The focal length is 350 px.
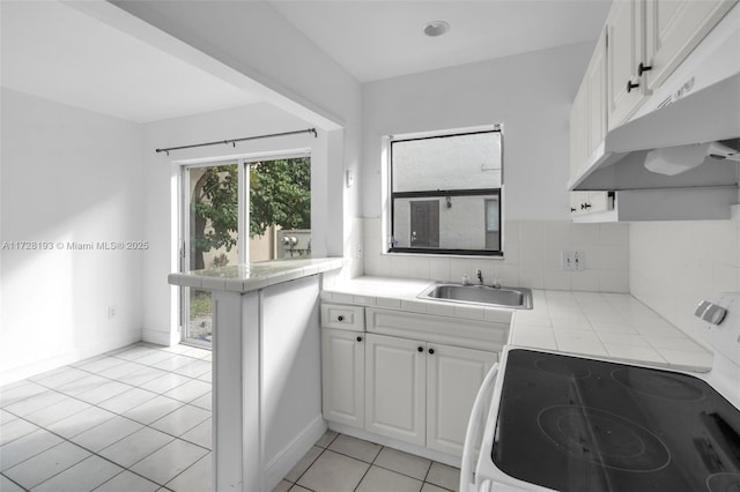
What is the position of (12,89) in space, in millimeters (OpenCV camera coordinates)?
(-2861, -1252, 2783)

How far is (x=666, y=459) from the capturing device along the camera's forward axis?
0.68m

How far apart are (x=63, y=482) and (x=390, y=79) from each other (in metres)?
3.14

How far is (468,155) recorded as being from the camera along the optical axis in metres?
2.60

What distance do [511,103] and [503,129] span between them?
0.58ft

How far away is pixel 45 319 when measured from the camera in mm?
3051

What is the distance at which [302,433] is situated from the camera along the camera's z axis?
6.45ft

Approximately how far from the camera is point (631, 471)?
0.64m

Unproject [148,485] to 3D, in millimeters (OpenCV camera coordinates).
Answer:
(-1105, 1198, 1738)

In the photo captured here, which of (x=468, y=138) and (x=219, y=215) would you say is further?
(x=219, y=215)

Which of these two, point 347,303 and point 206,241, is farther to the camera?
point 206,241

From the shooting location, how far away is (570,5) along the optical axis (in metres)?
1.84

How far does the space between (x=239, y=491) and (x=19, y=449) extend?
4.94 feet

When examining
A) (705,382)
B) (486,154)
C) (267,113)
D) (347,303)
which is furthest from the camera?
(267,113)

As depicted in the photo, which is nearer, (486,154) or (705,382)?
(705,382)

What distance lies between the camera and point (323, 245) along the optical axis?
257 centimetres

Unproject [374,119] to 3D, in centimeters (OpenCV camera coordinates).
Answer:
(3, -100, 274)

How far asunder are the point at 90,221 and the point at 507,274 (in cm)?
376

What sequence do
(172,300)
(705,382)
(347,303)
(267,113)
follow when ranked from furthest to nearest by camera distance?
(172,300) → (267,113) → (347,303) → (705,382)

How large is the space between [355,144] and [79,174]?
265 centimetres

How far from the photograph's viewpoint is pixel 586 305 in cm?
185

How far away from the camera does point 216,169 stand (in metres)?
3.59

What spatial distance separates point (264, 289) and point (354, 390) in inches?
34.2
